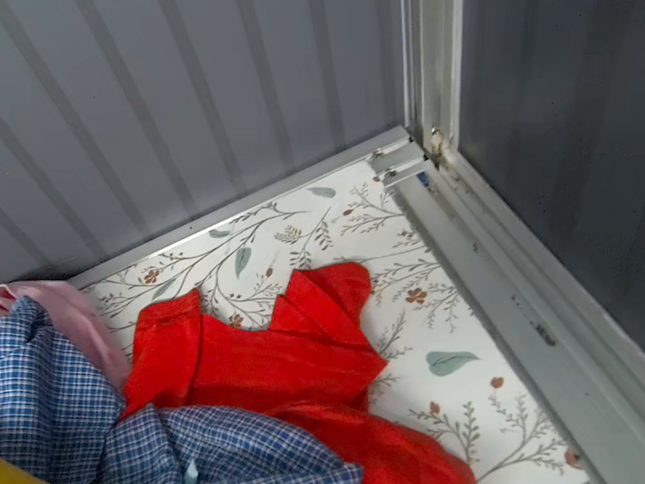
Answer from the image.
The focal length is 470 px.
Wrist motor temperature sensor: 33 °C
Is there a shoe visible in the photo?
No, there isn't.
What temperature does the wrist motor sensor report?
33 °C
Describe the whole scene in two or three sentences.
Several pieces of fabric, including red, blue checked and pink ones, lie in the corner of a grey-walled enclosure. The floor is white with a printed pattern of leaves, branches and small flowers. A pale metal frame runs along the edges and up the corner.
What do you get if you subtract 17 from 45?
28
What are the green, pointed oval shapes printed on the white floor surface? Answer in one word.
Leaves
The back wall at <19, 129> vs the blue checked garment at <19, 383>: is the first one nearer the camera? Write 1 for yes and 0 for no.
0
